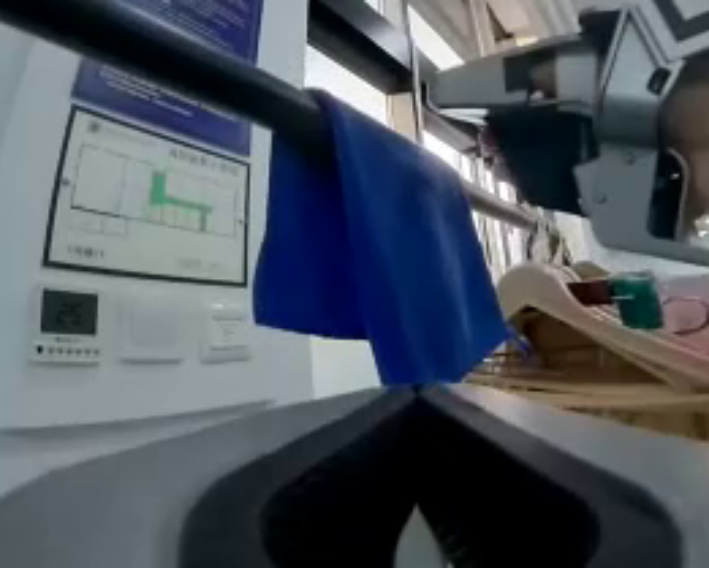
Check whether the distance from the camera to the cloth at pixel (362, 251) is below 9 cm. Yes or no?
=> No
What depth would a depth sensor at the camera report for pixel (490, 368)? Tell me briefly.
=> Seen from the camera, pixel (490, 368) lies at a depth of 59.5 cm.
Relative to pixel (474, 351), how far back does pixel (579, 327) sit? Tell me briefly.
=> In this image, pixel (579, 327) is behind pixel (474, 351) by roughly 13.1 cm.
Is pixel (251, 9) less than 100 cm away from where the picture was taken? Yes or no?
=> Yes
